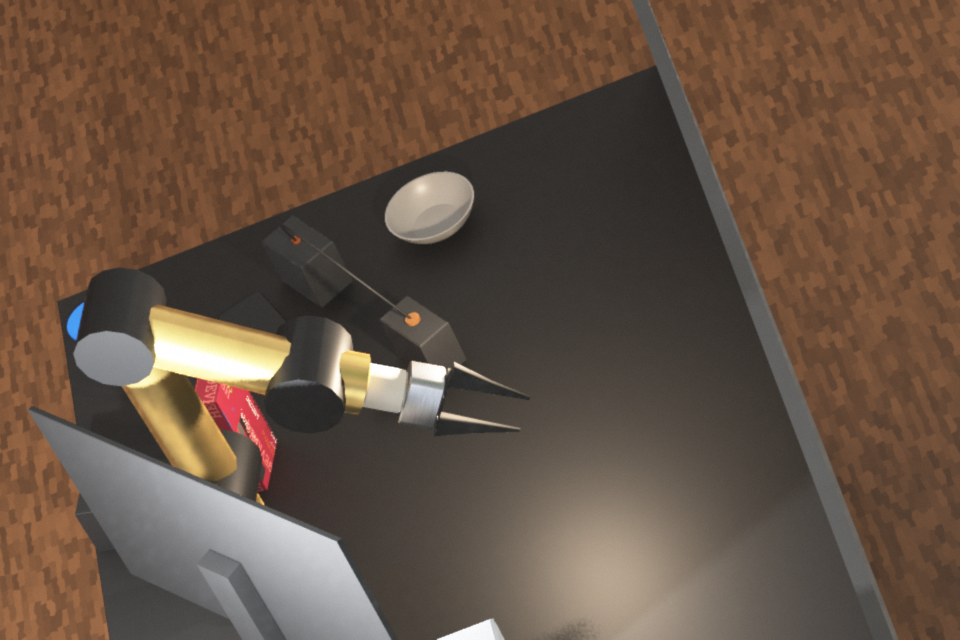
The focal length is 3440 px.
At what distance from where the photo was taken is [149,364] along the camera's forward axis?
4247mm

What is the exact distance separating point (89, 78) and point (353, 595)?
309.5 cm

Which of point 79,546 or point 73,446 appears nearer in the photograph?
point 73,446

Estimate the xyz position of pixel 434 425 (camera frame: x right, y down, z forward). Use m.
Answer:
(-0.057, 0.132, 4.325)

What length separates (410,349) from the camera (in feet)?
15.56

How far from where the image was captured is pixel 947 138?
6066 millimetres

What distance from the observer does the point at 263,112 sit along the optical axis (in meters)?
6.74

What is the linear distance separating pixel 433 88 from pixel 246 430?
204.1 centimetres

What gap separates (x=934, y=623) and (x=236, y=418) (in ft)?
4.23

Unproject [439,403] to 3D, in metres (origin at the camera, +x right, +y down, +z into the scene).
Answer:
(-0.051, 0.104, 4.304)

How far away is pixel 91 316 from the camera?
13.907 feet

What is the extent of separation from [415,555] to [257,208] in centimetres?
209.4

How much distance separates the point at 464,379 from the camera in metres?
4.30

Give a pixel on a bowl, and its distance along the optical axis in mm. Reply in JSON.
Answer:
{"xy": [430, 207], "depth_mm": 5002}

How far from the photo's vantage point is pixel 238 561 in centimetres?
424.7

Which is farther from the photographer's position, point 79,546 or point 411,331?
point 79,546

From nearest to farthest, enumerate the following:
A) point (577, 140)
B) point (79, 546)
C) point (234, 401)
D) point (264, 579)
point (264, 579) < point (234, 401) < point (577, 140) < point (79, 546)

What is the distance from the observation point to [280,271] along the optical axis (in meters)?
4.97
